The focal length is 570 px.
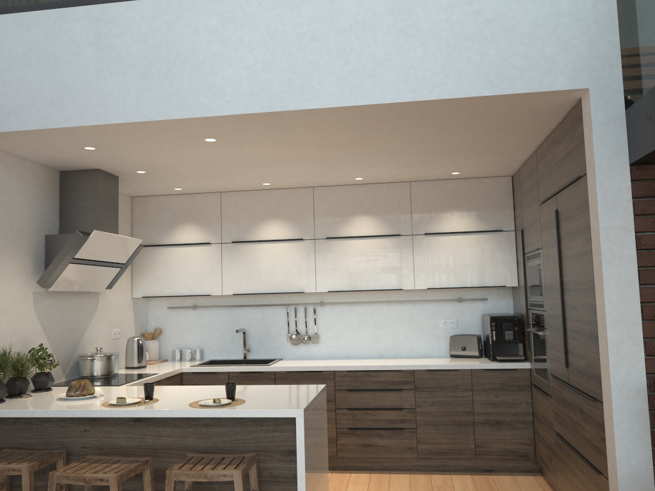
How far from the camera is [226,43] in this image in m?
3.09

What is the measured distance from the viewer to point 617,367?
2671mm

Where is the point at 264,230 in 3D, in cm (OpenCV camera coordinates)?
(-57, -14, 511)

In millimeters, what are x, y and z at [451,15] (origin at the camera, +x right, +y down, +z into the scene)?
(642, -1189, 2926)

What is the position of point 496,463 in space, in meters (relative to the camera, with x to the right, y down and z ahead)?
(1.32, 1.72, 4.46)

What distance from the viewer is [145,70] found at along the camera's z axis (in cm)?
314

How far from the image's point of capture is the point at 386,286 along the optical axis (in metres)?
4.92

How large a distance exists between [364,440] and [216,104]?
2924mm

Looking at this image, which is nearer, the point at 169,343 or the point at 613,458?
the point at 613,458

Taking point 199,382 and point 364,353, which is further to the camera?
point 364,353

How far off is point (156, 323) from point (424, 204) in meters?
2.80

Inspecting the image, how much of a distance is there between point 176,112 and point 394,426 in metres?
2.96

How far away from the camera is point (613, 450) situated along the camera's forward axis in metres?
2.67

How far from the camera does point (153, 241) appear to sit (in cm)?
525

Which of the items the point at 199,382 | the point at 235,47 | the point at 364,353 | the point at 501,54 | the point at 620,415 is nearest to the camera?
the point at 620,415

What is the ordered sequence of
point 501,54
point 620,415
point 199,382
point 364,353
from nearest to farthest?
point 620,415 → point 501,54 → point 199,382 → point 364,353

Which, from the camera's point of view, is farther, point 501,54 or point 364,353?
point 364,353

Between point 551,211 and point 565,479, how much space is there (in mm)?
1684

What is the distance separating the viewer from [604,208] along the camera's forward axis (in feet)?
8.99

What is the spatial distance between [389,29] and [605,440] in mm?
2338

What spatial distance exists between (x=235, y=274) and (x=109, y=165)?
152cm

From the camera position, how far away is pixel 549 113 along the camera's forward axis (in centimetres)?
318

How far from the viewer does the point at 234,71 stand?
307 centimetres
